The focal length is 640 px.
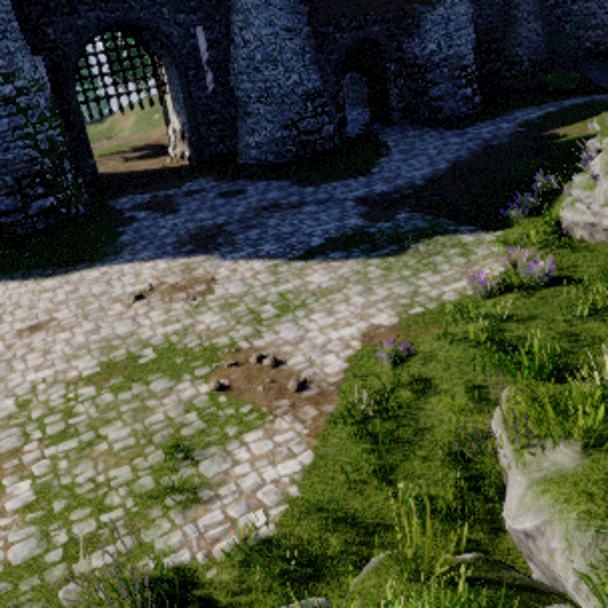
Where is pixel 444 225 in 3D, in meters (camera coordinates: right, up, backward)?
(3.72, 2.14, -17.22)

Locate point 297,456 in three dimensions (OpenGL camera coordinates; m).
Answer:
(-0.11, -2.24, -9.69)

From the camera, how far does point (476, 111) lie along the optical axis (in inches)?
1212

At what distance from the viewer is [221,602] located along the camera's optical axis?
7.73 meters

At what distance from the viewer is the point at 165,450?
10.2 meters

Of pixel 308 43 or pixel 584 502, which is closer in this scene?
pixel 584 502

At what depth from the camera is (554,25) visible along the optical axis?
33.0 metres

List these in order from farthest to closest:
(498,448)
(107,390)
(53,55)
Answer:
(53,55) → (107,390) → (498,448)

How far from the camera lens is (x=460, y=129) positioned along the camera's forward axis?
2767 cm

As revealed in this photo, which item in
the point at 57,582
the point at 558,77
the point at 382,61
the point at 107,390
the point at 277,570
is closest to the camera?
the point at 277,570

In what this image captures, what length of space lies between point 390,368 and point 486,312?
92.0 inches

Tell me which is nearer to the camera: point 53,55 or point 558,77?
point 53,55

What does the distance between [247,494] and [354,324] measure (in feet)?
15.9

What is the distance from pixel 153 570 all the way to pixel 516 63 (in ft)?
106

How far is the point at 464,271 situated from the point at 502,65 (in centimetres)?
2409

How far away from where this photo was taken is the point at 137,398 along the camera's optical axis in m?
11.7

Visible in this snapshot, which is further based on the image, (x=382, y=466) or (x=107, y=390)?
(x=107, y=390)

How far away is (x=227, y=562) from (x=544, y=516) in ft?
12.9

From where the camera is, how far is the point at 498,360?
10400 mm

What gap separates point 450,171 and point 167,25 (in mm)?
14195

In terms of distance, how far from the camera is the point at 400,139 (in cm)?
2778

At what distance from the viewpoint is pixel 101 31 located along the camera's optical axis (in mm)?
25837

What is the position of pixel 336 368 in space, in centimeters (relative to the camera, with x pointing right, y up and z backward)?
(55, -112, -1166)
